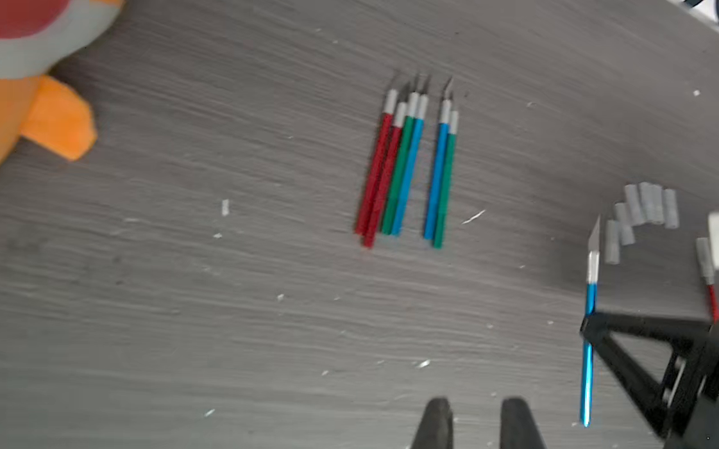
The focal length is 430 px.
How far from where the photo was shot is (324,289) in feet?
1.08

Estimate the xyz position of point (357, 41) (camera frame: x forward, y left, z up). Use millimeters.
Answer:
(360, 0, 143)

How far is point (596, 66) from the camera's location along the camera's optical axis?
0.42 m

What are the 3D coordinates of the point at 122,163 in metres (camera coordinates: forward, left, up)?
(0.315, 0.142, 0.038)

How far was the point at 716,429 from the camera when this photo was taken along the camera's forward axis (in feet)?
0.61

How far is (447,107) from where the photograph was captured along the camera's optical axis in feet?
1.20

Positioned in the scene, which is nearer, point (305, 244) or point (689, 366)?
point (689, 366)

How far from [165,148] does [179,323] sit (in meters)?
0.11

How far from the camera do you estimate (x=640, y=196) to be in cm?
40.5

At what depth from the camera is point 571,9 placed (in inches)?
16.60

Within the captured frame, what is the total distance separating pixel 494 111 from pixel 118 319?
309mm

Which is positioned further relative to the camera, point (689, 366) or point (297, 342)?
point (297, 342)

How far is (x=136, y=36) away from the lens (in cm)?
32.6

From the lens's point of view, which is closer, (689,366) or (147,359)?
(689,366)

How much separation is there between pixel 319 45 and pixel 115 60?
0.431 feet

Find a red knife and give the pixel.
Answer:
(713, 296)

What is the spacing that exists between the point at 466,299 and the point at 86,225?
25.5 cm

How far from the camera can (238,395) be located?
0.31 meters
